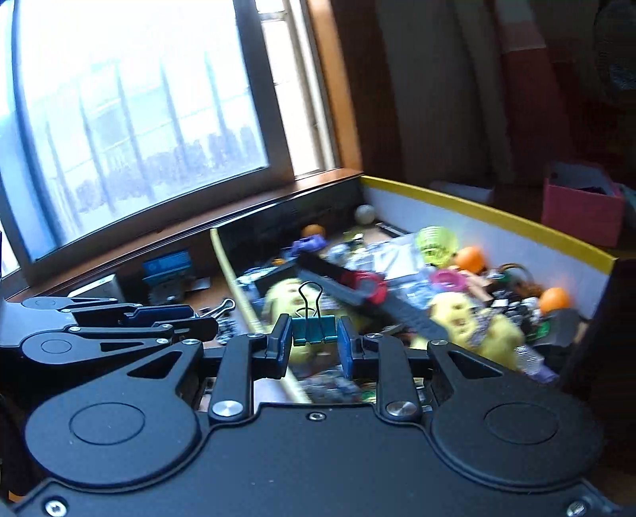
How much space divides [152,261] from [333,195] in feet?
1.25

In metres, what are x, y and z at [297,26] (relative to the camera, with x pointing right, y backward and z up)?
(-0.045, -0.577, 0.548)

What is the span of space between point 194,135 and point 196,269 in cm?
29.1

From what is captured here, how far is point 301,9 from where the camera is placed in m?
0.52

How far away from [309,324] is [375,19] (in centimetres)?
63.9

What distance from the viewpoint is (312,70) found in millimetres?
611

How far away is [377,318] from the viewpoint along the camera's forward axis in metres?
0.28

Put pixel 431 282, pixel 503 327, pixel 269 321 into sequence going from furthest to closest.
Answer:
1. pixel 431 282
2. pixel 269 321
3. pixel 503 327

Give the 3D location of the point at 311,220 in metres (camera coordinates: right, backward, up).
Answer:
(-0.010, -0.582, 0.055)

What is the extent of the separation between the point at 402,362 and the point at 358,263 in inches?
11.69

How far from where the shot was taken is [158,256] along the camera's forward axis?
50.3 centimetres

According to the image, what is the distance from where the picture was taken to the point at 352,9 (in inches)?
18.13

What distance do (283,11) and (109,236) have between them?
2.373ft

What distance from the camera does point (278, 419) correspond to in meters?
0.05

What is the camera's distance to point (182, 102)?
1.762 feet

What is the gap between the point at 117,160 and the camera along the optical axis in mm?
525

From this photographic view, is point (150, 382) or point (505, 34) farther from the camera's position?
point (505, 34)

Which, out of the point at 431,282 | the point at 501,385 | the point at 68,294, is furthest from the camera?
the point at 68,294

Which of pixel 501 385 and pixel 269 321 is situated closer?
pixel 501 385

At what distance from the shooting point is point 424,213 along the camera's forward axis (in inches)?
18.72

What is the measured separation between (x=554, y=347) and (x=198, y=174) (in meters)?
0.69

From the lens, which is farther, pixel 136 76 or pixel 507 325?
pixel 136 76

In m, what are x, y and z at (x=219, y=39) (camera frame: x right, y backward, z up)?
(-0.213, -0.504, 0.459)
